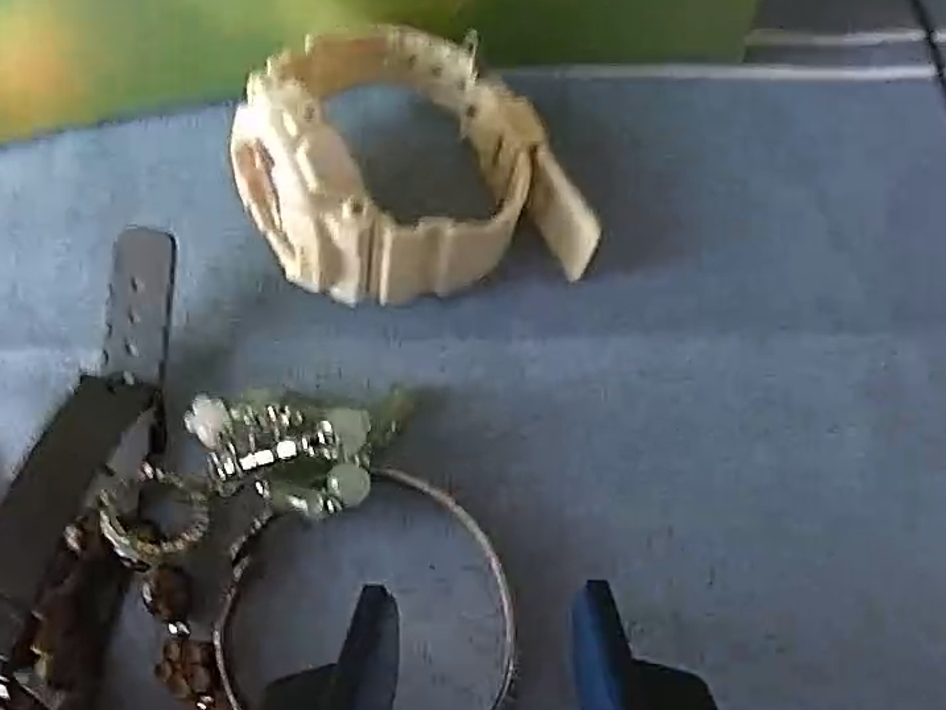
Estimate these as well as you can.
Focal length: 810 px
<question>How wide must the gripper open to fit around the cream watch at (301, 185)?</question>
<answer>7 centimeters</answer>
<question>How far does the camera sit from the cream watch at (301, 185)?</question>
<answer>14 centimeters</answer>
